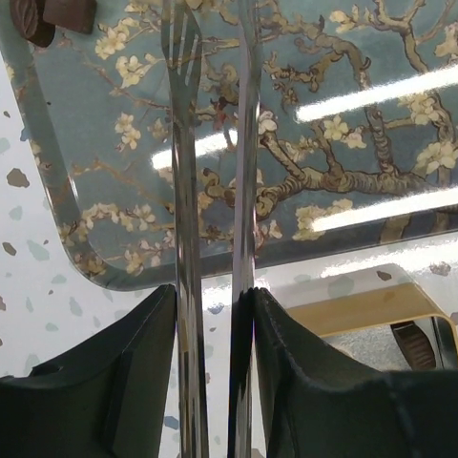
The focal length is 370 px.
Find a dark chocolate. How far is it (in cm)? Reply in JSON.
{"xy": [76, 18], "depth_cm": 23.4}
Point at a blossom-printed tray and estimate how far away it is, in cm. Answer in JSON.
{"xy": [396, 137], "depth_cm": 23.0}
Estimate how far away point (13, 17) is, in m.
0.244
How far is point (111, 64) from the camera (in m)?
0.251
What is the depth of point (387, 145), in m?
0.231
